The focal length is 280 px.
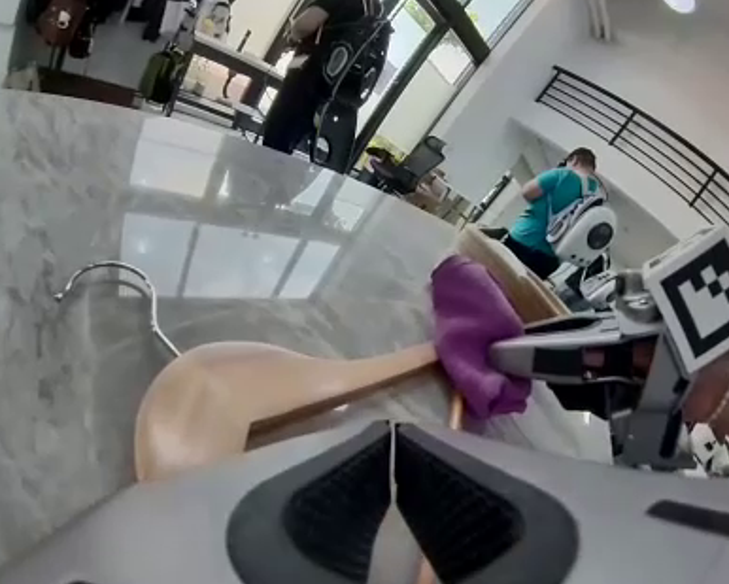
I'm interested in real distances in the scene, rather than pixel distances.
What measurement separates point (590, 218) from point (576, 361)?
6.153 ft

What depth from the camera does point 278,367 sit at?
0.488 feet

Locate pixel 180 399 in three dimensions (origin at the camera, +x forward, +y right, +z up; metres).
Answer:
(0.106, -0.077, -0.045)

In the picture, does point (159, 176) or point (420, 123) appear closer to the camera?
point (159, 176)

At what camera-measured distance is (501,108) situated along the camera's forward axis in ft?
12.909

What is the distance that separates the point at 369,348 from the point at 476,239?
20.8 cm

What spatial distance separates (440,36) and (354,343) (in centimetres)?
448.0

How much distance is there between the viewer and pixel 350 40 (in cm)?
108.3

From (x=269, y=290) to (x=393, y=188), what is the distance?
11.844 feet

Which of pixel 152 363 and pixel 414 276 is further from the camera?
pixel 414 276

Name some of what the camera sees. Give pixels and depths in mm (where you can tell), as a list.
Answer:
- cloth [469,329]: 229 mm
- hanger [212,386]

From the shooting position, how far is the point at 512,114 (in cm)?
410.8

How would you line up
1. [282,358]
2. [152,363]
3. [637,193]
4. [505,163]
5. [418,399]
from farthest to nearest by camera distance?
[505,163], [637,193], [418,399], [282,358], [152,363]

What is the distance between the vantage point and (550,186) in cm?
167.7

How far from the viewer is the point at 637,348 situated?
0.450 ft

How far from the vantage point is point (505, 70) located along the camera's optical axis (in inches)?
133.53

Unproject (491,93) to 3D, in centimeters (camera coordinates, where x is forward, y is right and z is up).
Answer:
(363.3, 195.2, 312.0)

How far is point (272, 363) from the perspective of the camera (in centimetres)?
14.9
